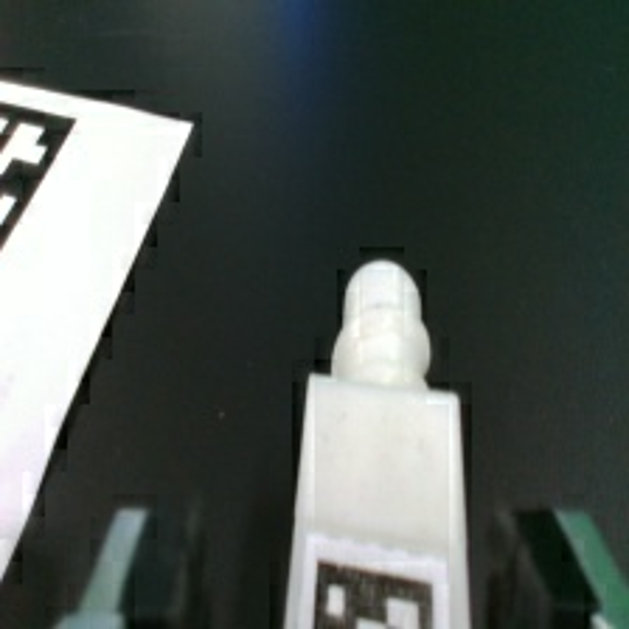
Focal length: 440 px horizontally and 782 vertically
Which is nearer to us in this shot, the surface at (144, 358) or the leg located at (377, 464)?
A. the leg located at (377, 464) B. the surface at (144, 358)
A.

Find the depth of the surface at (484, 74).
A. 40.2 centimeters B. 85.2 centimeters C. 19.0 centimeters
C.

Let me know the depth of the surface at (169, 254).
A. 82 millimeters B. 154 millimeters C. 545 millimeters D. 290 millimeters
B.

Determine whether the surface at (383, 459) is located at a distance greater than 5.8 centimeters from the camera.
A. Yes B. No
A.

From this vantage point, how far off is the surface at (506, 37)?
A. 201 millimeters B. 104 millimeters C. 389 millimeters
A.

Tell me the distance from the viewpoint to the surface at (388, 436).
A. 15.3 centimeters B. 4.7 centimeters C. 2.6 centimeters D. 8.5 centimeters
D.

